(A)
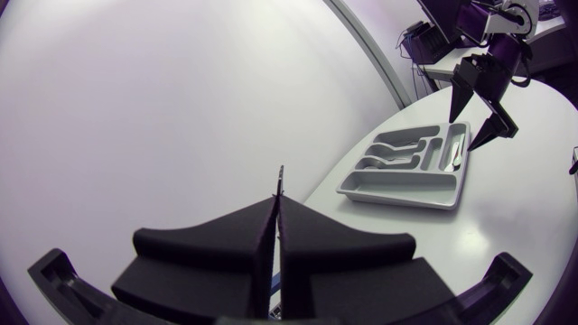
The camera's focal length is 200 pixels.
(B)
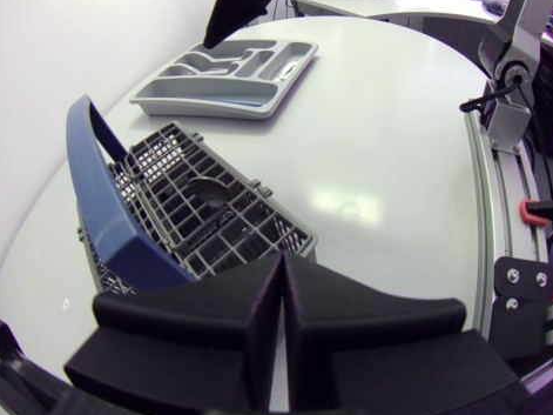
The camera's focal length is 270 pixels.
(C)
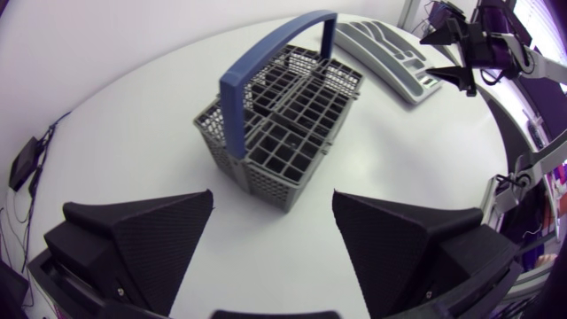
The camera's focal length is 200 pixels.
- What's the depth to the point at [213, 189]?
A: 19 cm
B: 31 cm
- B
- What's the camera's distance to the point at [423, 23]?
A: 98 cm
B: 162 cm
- A
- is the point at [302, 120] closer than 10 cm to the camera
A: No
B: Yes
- A
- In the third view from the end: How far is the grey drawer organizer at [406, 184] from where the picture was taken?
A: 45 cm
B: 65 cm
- A
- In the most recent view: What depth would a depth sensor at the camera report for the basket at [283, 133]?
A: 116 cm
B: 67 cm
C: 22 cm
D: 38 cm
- C
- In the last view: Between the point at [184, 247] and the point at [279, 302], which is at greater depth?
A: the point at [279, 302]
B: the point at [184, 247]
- A
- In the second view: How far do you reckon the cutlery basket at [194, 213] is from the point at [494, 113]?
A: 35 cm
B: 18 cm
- A
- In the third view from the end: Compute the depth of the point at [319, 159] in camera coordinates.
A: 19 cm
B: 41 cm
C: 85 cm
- C
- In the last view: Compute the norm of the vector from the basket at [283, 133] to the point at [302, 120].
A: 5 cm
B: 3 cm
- B
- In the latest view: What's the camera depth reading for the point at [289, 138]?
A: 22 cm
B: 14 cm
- A
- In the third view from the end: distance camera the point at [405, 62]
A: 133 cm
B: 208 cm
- A
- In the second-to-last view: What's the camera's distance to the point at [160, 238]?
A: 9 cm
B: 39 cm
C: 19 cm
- C
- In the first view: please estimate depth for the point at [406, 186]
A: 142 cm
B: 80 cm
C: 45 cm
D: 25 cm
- C
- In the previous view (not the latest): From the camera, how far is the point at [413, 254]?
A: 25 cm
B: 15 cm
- A
